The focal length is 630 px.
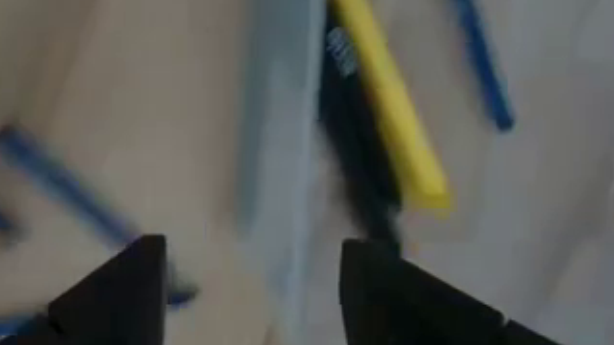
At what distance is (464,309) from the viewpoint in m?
0.081

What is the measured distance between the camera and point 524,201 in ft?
1.046

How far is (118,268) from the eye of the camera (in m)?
0.089

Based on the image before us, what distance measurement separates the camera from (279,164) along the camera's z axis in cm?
26.0

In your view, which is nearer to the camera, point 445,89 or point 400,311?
point 400,311

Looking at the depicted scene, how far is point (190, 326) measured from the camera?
0.257 m

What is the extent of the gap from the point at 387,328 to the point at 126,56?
6.63 inches

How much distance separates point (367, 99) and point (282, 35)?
0.042m

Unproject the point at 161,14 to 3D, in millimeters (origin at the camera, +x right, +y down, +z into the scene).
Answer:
(-54, -59, 226)

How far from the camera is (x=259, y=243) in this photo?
263mm

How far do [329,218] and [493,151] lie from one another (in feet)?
0.284

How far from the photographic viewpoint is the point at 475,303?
0.271 ft

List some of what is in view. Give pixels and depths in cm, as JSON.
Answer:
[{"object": "yellow pencil", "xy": [387, 81], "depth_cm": 25.6}]

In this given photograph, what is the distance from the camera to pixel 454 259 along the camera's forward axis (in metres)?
0.308

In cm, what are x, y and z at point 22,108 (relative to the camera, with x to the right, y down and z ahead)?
(-10.2, -2.3, 21.1)

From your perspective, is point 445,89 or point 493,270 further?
point 493,270

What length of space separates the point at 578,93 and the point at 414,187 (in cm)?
10.2

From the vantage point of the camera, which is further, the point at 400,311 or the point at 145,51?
the point at 145,51
